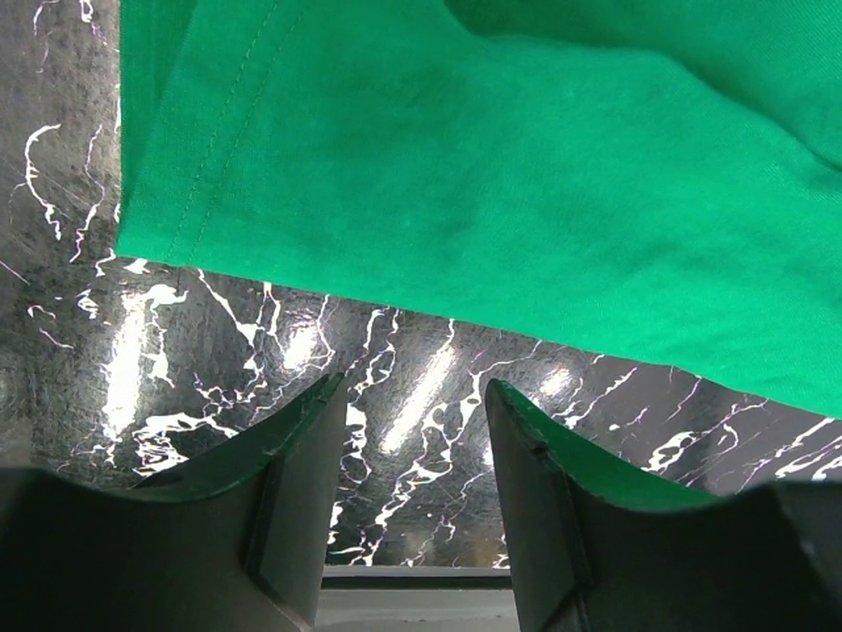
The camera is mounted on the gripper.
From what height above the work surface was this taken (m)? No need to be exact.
0.16 m

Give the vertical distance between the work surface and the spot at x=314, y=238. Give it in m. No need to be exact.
0.02 m

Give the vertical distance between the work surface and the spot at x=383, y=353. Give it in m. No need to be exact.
0.00 m

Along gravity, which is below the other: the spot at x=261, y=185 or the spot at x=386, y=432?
The spot at x=386, y=432

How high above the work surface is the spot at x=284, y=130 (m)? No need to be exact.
0.02 m

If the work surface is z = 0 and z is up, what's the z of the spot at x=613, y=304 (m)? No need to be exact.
0.02 m

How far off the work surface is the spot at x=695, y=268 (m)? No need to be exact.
0.02 m

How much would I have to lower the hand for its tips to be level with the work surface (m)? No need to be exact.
0.06 m

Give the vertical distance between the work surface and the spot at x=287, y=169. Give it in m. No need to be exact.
0.02 m

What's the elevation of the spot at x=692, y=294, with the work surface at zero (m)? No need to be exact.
0.02 m

